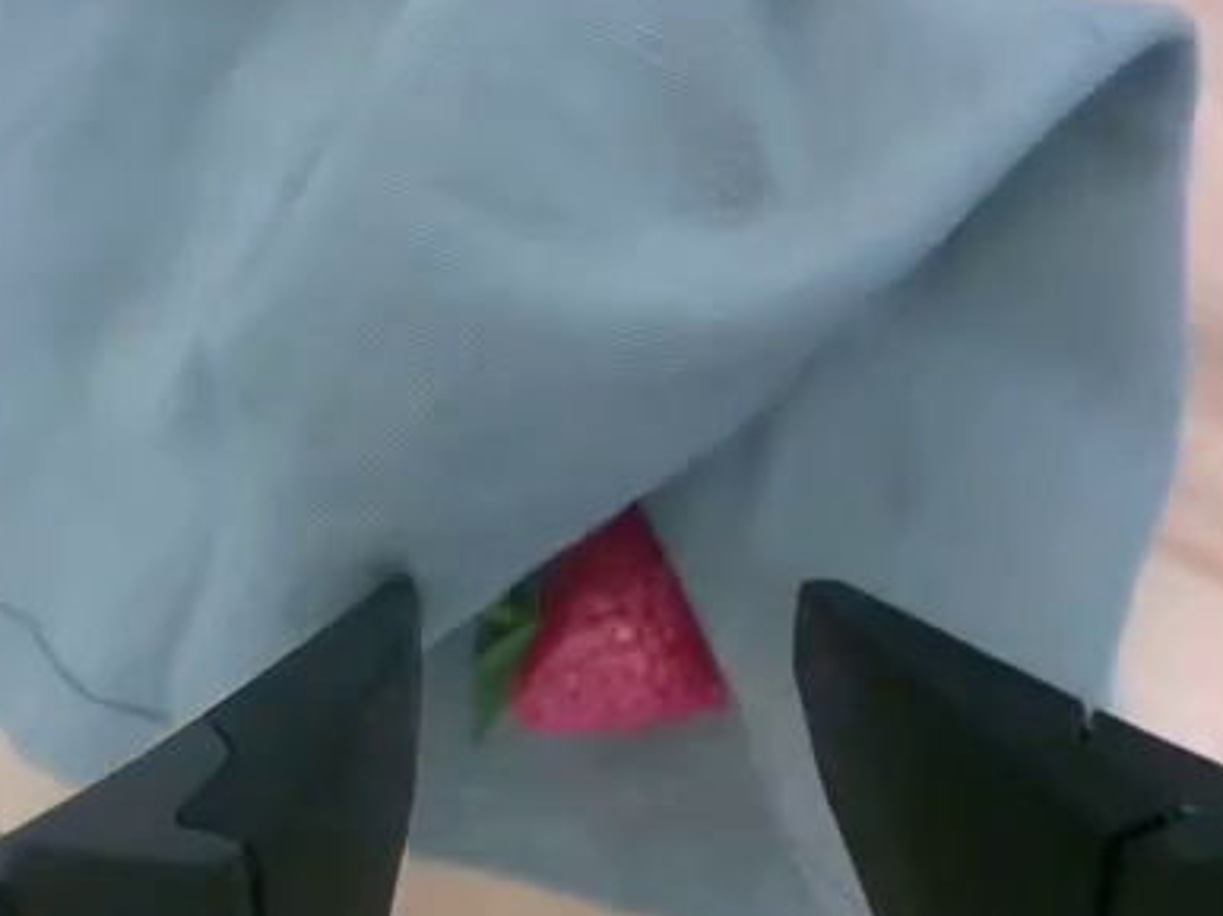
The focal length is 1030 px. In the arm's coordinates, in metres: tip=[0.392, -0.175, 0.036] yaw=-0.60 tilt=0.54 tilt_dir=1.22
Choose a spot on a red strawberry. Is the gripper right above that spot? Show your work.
Red strawberry: at (603, 632)
Spot straight below the gripper: (620, 619)
Error right in the image: about -0.002 m
Error up in the image: about -0.002 m
Image right, in the arm's axes = (cos(yaw), sin(yaw)) = (cos(-0.60), sin(-0.60)) = (0.825, -0.565)
Image up, in the arm's axes = (-sin(yaw), cos(yaw)) = (0.565, 0.825)
Move = error right * image right + error up * image up = -0.002 * (0.825, -0.565) + (-0.002) * (0.565, 0.825) = (-0.003, -0.001) m
Target = tip + move = (0.392, -0.175) + (-0.003, -0.001) = (0.389, -0.176) m
Distance to move = sqrt((-0.003)^2 + (-0.001)^2) = 0.003 m
Lined up (within 0.02 m)? 0.003 < 0.02, so yes
